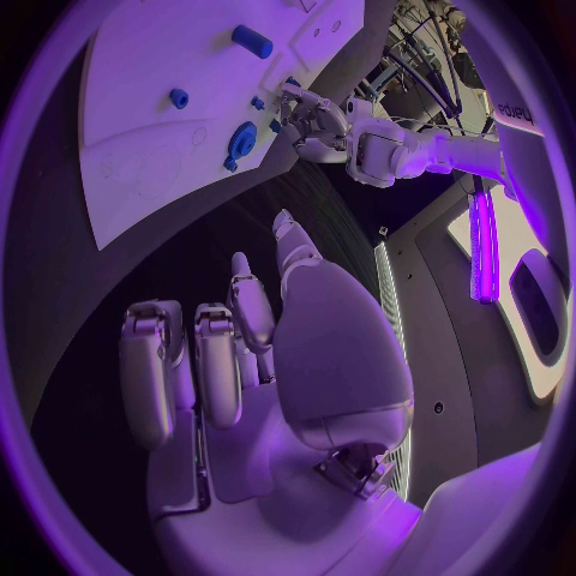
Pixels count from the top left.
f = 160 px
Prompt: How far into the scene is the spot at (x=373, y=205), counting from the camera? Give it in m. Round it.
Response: 2.30

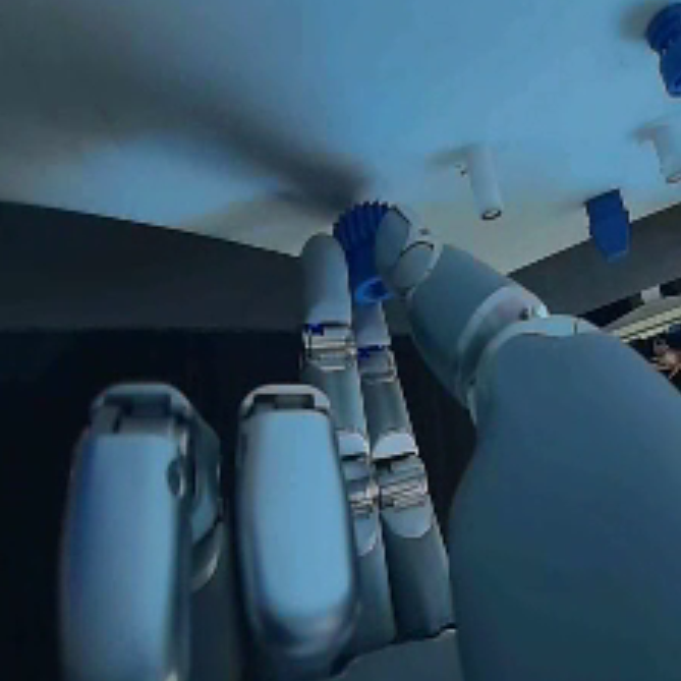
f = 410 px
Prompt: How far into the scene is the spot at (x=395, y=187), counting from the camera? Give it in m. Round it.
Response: 0.13

